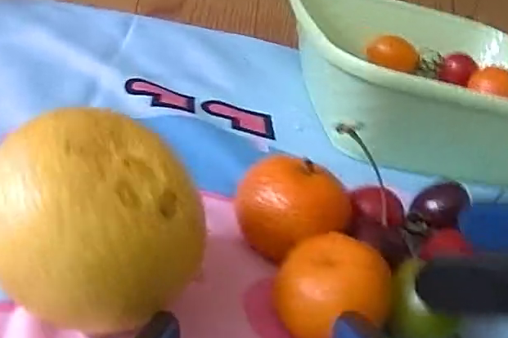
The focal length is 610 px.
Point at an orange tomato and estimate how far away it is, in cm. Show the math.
Position in the image: (393, 49)
Edges: (368, 44), (420, 60)
Apparent span = √((420 − 368)² + (60 − 44)²) = 54 px
True span ≈ 3.7 cm
Distance from the camera = focal length × true span / apparent span = 610 × 3.7 / 54 = 41.8 cm
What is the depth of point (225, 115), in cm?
31.3
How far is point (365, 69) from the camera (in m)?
0.26
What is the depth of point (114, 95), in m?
0.30
